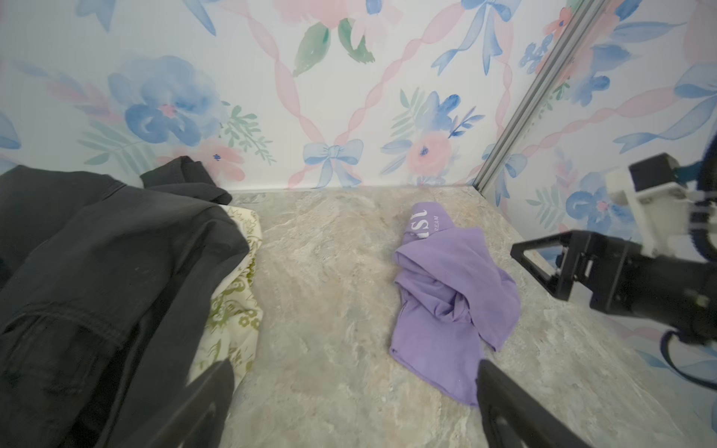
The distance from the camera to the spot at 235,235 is 31.0 centimetres.
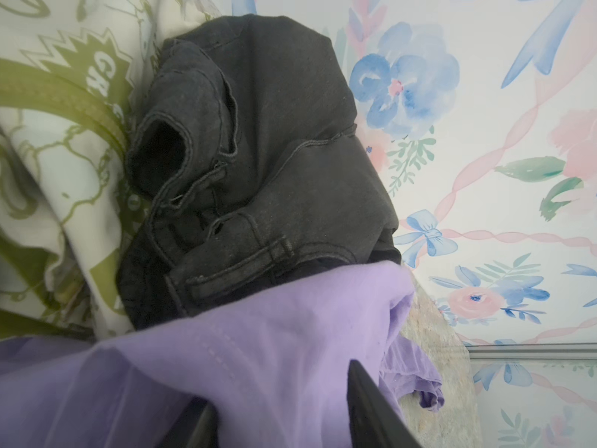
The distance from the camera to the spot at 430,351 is 54.8 centimetres.
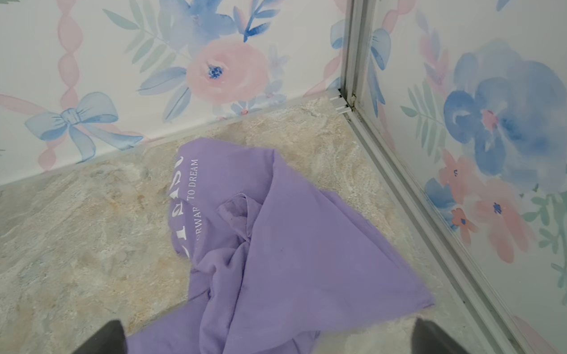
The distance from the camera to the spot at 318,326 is 33.1 centimetres.
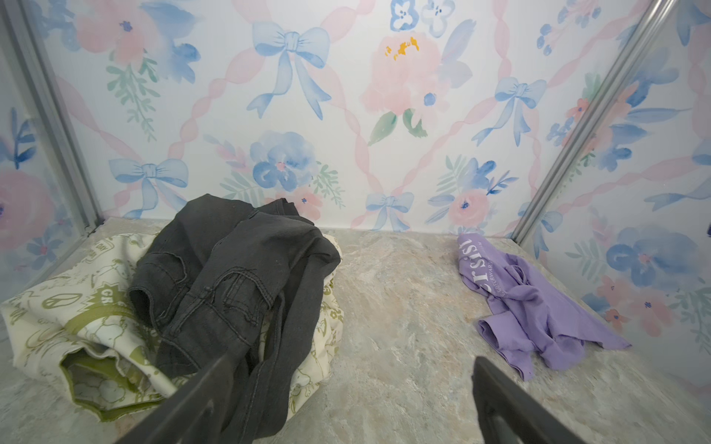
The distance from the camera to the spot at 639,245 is 59.2 centimetres.
